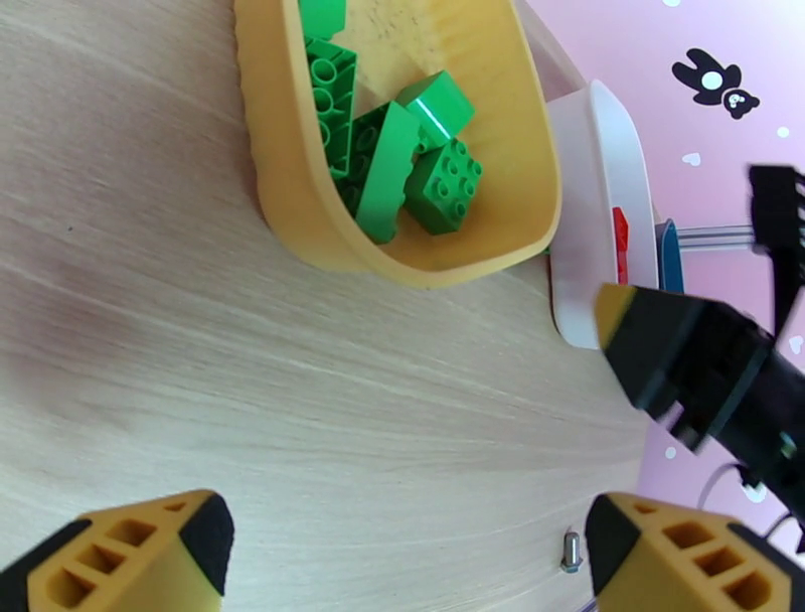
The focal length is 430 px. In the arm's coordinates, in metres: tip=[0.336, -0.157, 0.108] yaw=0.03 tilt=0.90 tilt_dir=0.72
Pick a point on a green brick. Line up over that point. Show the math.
Green brick: at (443, 181)
Going straight down, the gripper lands at: (242, 438)
Offset right in the picture ≈ 0.091 m
Offset up in the picture ≈ 0.120 m
Picture right, in the arm's axes = (cos(yaw), sin(yaw)) = (cos(0.03), sin(0.03)) = (1.000, 0.030)
Picture up, in the arm's axes = (-sin(yaw), cos(yaw)) = (-0.030, 1.000)
Move = offset right · picture right + offset up · picture up = 0.091 · (1.000, 0.030) + 0.120 · (-0.030, 1.000) = (0.087, 0.123) m
Target = tip + move = (0.336, -0.157) + (0.087, 0.123) = (0.423, -0.034) m
Length of the move = √(0.087² + 0.123²) = 0.151 m
Lined up to begin with (within 0.02 m)? 0.151 ≥ 0.02, so no
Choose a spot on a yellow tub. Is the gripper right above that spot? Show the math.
Yellow tub: at (404, 41)
Going straight down, the gripper lands at: (242, 438)
Offset right in the picture ≈ 0.081 m
Offset up in the picture ≈ 0.222 m
Picture right, in the arm's axes = (cos(yaw), sin(yaw)) = (cos(0.03), sin(0.03)) = (1.000, 0.030)
Picture up, in the arm's axes = (-sin(yaw), cos(yaw)) = (-0.030, 1.000)
Move = offset right · picture right + offset up · picture up = 0.081 · (1.000, 0.030) + 0.222 · (-0.030, 1.000) = (0.074, 0.224) m
Target = tip + move = (0.336, -0.157) + (0.074, 0.224) = (0.410, 0.067) m
Length of the move = √(0.074² + 0.224²) = 0.236 m
Lined up (within 0.02 m)? 0.236 ≥ 0.02, so no
